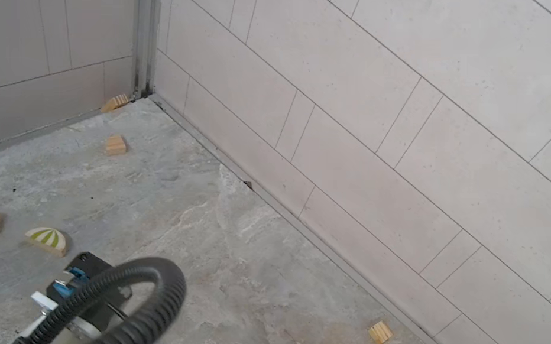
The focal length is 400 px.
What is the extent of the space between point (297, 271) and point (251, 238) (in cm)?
9.5

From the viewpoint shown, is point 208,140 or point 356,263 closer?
point 356,263

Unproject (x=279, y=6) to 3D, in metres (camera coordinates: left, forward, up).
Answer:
(-0.011, 0.643, 0.221)

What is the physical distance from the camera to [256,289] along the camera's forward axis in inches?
24.46

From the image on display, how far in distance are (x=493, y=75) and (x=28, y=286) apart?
63.0cm

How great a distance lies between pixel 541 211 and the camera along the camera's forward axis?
19.52 inches

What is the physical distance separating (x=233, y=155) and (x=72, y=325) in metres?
0.614

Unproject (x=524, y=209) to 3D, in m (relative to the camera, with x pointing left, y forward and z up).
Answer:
(-0.342, 0.509, -0.048)

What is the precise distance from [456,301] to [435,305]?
4.0 cm

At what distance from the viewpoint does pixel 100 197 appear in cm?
65.6

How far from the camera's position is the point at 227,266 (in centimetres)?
63.4

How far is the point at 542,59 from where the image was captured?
1.468 feet

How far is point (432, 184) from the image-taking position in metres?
0.584

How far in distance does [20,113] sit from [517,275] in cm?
82.5

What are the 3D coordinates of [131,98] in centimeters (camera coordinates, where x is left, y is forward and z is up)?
(27.5, 86.0, 12.4)

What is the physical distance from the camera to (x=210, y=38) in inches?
29.61

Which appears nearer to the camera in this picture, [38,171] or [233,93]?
[38,171]

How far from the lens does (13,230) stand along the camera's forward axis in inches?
22.81

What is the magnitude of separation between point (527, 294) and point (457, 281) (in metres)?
0.106

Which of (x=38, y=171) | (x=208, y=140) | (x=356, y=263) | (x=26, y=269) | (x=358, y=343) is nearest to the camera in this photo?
(x=26, y=269)

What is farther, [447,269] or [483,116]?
[447,269]

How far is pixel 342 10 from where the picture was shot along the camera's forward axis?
0.585 meters

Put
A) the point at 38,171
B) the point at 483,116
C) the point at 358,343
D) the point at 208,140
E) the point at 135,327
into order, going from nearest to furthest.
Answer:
1. the point at 135,327
2. the point at 483,116
3. the point at 358,343
4. the point at 38,171
5. the point at 208,140
